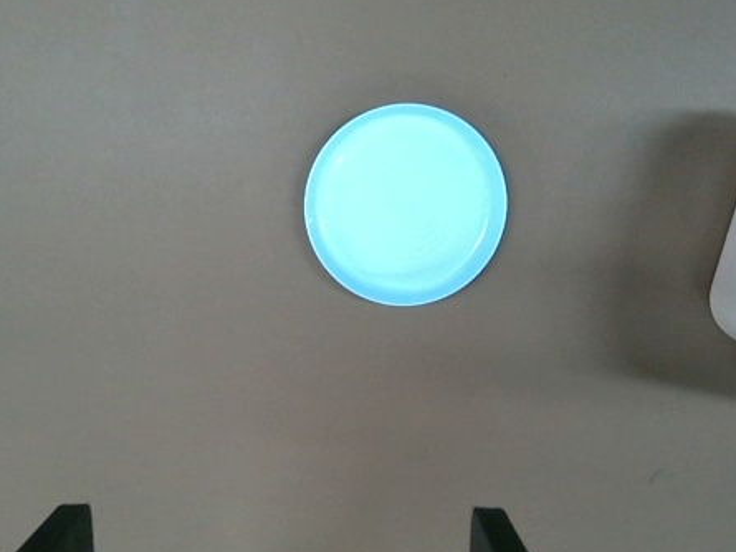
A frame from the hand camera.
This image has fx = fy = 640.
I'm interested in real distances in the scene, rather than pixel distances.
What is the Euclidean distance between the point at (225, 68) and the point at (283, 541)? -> 48.7 centimeters
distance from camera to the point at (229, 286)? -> 62.8 centimeters
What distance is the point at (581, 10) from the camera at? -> 58.6 centimeters
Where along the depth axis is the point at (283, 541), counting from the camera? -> 67.3 centimeters
